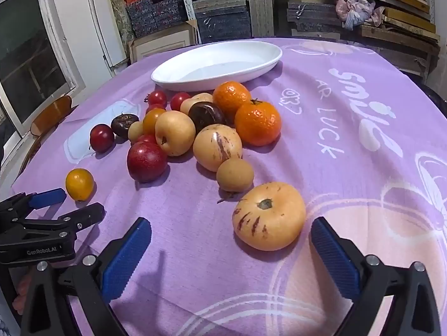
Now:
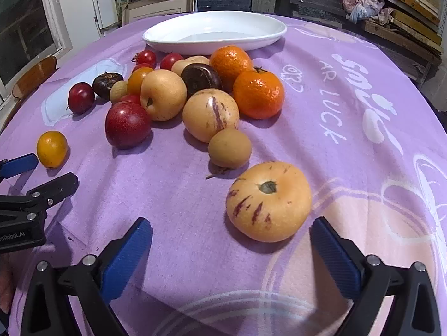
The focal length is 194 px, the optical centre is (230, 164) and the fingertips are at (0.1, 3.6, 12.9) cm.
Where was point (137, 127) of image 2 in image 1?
[155, 163]
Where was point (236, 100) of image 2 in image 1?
[238, 131]
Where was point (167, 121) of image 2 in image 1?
[181, 156]
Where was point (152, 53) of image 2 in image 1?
[162, 93]
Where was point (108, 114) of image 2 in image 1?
[129, 153]
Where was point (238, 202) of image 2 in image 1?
[240, 218]
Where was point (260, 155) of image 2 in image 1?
[262, 177]
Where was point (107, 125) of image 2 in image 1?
[129, 163]
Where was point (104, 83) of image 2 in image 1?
[122, 124]
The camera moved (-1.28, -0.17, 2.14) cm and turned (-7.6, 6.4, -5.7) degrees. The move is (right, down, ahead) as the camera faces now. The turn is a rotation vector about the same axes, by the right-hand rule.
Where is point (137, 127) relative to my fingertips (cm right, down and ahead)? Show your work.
Match in image 1: (155, 163)
Lens distortion: too large to triangulate
Estimated depth ≈ 13.4 cm
Right of the camera ≈ -7.1 cm
Down from the camera ≈ -2.9 cm
Offset = (right, down, depth) - fingertips = (-7.1, -2.9, 13.4) - (0.1, 3.6, 12.9) = (-7.2, -6.5, 0.5) cm
Between the fingers? no
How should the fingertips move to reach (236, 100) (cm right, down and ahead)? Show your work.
Match in image 1: (238, 131)
Lens distortion: small
Without the rotation = (238, 131) rotated by (7.6, -6.4, 5.7) degrees = (221, 104)
Parallax in x = 221 - 236 = -15 px
Pixels from centre = 221 - 230 = -9 px
Depth = (focal length · move right - pixels from centre · move ahead) / parallax = (194 · (-1.28) - (-9) · 2.14) / (-15) = (-248.32 - (-19.26)) / (-15) = -229.06 / (-15) = 15.3 cm
Right of the camera ≈ 0.5 cm
Down from the camera ≈ -5.3 cm
Offset = (right, down, depth) - fingertips = (0.5, -5.3, 15.3) - (0.1, 3.6, 12.9) = (0.4, -8.9, 2.4) cm
Between the fingers? no
